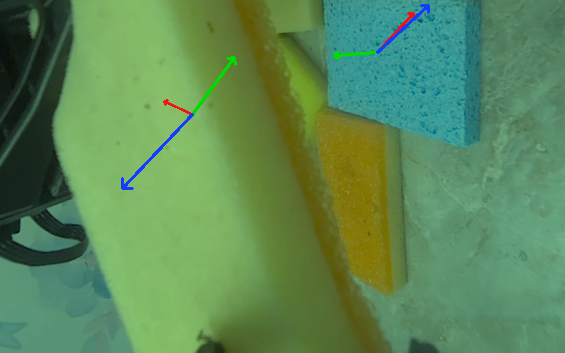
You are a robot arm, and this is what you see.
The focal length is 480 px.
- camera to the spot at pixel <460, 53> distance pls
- 24.1 cm
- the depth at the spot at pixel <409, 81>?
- 27.7 cm
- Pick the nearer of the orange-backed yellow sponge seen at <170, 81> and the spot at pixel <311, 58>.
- The orange-backed yellow sponge seen at <170, 81>
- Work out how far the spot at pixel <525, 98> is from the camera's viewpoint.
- 23.2 cm
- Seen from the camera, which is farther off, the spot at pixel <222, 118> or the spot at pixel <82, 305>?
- The spot at pixel <82, 305>
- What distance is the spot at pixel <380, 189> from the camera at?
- 31.9 cm
